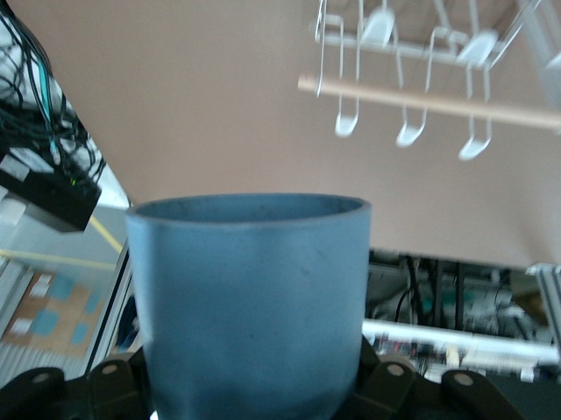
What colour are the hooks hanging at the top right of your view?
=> The hooks are white.
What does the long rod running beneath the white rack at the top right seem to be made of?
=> Light-coloured wood
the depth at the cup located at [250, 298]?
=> 80mm.
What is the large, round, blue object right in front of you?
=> It is a blue cup, or a similar cup-shaped container such as a plant pot.
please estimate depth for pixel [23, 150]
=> 670mm.
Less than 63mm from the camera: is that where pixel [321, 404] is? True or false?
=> False.
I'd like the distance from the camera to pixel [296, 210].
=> 137mm.
